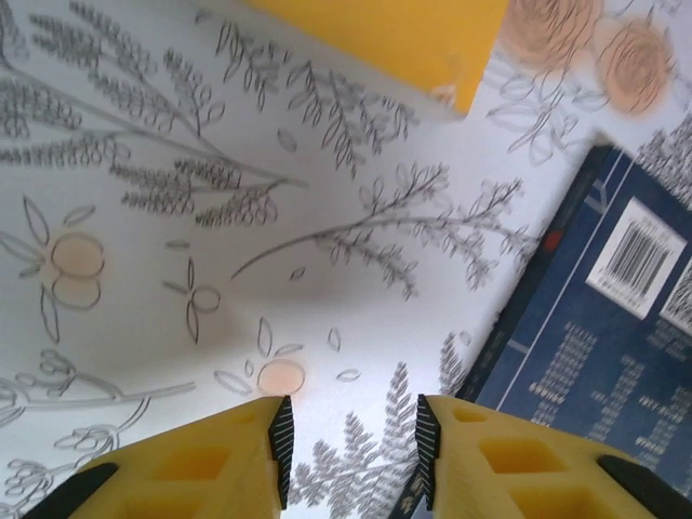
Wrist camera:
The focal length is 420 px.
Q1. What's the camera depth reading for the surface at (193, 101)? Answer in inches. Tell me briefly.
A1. Estimated at 3.7 inches.

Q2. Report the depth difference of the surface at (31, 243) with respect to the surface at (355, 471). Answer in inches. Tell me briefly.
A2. Looks like -1.5 inches.

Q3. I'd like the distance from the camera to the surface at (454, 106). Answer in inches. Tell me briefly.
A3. Depth: 3.9 inches.

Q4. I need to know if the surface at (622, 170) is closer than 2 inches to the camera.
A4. No.

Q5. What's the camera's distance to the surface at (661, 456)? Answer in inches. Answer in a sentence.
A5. I'd estimate 6.4 inches.

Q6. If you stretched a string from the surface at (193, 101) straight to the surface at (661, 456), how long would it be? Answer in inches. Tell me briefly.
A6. Best guess: 8.0 inches.

